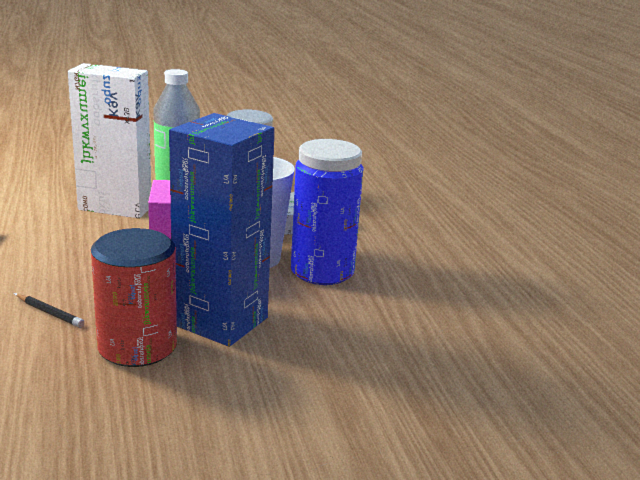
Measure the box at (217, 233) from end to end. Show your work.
Physical size ≈ 21.7 cm
Edge pixels: (214, 340), (222, 115)
Size in pixels = √((222 - 214)² + (340 - 115)²) = 225 px
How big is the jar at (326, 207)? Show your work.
Physical size ≈ 16.1 cm
Edge pixels: (323, 284), (330, 139)
Size in pixels = √((330 - 323)² + (284 - 139)²) = 145 px
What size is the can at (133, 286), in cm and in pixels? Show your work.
Physical size ≈ 12.6 cm
Edge pixels: (132, 228), (135, 366)
Size in pixels = √((135 - 132)² + (366 - 228)²) = 138 px
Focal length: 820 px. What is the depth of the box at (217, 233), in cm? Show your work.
Depth = focal length · physical size / size in pixels = 820 · 21.7 / 225 = 79.1 cm
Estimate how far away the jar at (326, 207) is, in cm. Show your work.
Depth = focal length · physical size / size in pixels = 820 · 16.1 / 145 = 91.0 cm
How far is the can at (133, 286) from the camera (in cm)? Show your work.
Depth = focal length · physical size / size in pixels = 820 · 12.6 / 138 = 74.9 cm
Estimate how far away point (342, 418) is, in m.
0.699
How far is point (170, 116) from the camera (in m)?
1.073
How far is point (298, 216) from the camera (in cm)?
88.8
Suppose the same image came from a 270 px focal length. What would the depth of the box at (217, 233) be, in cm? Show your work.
Depth = focal length · physical size / size in pixels = 270 · 21.7 / 225 = 26.0 cm
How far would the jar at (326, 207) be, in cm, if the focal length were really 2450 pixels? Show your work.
Depth = focal length · physical size / size in pixels = 2450 · 16.1 / 145 = 272.0 cm
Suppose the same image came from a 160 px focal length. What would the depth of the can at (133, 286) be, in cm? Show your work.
Depth = focal length · physical size / size in pixels = 160 · 12.6 / 138 = 14.6 cm
